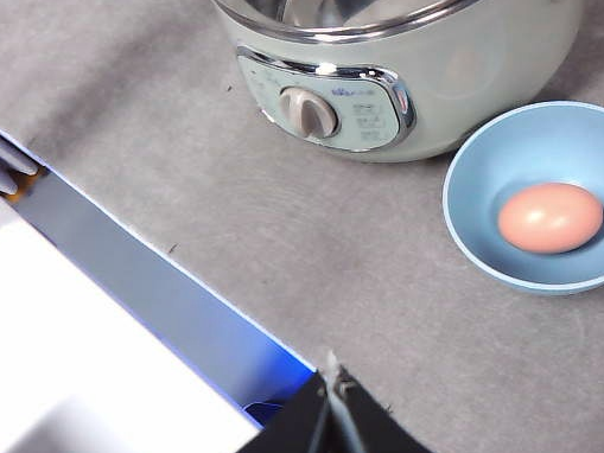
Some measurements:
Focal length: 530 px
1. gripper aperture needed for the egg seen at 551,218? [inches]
1.7 inches or so.
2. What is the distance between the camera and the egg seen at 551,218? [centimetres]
I'd estimate 32.1 centimetres.
